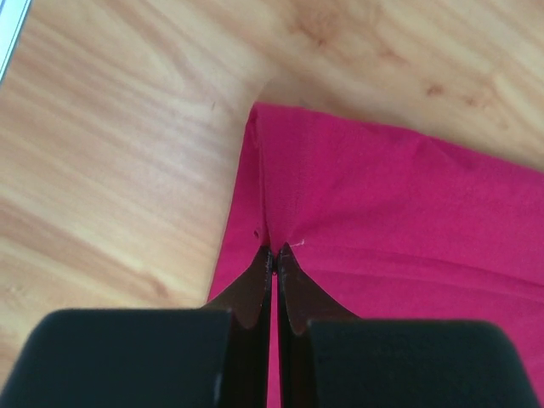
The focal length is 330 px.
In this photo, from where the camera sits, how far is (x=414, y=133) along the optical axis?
174mm

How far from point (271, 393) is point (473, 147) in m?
0.170

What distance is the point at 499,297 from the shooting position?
0.716 ft

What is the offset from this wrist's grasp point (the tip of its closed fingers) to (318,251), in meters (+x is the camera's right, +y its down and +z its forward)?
(0.023, 0.004, 0.032)

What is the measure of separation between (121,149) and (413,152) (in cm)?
15.1

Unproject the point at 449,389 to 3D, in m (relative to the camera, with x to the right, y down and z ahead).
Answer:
(0.015, 0.016, 0.029)

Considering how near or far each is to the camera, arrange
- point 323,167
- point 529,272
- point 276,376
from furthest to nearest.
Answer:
point 529,272 → point 323,167 → point 276,376

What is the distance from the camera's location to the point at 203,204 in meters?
0.184

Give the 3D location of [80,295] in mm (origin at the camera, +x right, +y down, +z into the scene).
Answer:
(-119, 54, 197)

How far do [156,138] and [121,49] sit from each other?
4.3 centimetres

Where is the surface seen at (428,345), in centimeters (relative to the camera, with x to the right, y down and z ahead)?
(1.4, 1.3, 3.1)

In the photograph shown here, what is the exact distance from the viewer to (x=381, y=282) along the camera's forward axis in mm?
200

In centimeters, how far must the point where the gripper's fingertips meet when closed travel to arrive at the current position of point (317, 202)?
3.4

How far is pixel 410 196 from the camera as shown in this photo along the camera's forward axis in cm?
17.8

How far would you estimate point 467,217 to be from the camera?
189 millimetres

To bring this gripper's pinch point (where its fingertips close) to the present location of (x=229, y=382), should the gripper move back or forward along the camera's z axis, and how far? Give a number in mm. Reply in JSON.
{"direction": "back", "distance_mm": 113}

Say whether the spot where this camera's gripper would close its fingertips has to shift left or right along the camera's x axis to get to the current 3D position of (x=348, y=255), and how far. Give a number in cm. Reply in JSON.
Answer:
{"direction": "right", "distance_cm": 4.1}

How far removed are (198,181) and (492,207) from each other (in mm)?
167

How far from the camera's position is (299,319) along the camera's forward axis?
0.071 meters

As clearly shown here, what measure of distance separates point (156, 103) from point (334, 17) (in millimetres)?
95

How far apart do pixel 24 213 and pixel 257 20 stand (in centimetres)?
15.8

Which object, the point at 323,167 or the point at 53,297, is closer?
the point at 323,167

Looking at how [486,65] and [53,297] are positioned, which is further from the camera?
[53,297]

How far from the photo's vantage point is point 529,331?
0.231m

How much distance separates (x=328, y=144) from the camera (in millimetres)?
157

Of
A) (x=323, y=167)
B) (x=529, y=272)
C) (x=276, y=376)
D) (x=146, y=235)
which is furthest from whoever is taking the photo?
(x=529, y=272)

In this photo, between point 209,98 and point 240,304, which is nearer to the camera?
point 240,304
